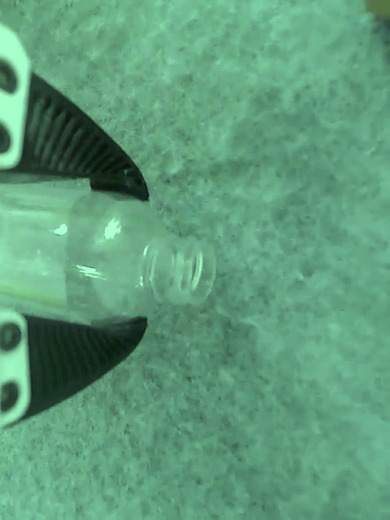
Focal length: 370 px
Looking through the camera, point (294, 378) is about 11cm away.
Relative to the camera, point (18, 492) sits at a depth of 16cm.
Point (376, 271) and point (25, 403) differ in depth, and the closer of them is point (25, 403).
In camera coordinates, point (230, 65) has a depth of 12cm.
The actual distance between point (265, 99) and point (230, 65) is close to 2cm.
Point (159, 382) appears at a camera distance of 13cm.
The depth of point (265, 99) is 12cm.
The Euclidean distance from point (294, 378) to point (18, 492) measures 14cm.
